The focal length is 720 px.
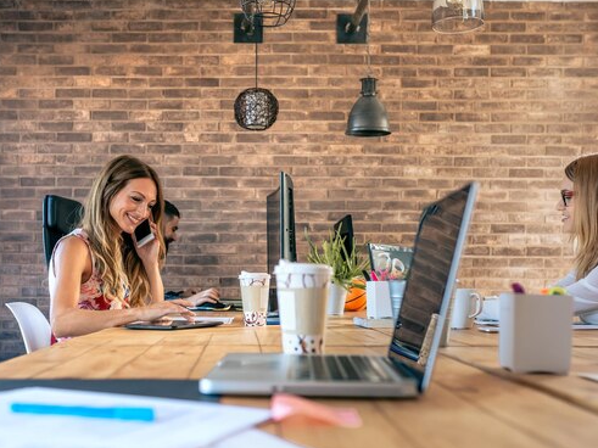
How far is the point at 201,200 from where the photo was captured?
4.92 m

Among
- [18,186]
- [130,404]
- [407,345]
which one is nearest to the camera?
[130,404]

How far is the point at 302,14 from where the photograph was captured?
4966mm

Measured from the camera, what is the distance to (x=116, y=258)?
2.71m

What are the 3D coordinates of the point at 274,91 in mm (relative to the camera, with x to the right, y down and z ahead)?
(-168, -912, 4950)

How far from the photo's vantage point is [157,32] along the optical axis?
496cm

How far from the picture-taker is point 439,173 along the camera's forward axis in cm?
495

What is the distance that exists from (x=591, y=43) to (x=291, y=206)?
149 inches

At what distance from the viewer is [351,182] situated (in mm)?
4935

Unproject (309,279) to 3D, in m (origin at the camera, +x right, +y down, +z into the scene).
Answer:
(0.02, 0.08, 1.03)

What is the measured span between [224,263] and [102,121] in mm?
1291

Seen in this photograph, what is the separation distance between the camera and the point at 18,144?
4917 mm

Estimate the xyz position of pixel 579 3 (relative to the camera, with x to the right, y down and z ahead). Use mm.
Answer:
(1966, -1551, 5038)

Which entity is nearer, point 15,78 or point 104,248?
point 104,248

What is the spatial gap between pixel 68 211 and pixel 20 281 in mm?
1786

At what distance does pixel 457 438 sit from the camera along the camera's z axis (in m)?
0.59

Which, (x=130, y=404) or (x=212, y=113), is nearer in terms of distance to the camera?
(x=130, y=404)

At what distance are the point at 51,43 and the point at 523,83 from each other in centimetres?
329

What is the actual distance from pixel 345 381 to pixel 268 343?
0.69 m

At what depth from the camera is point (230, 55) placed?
16.2 ft

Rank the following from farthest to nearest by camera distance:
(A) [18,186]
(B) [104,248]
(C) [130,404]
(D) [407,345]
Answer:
1. (A) [18,186]
2. (B) [104,248]
3. (D) [407,345]
4. (C) [130,404]

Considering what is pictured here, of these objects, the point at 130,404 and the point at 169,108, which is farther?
the point at 169,108

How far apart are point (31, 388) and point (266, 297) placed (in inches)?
46.5
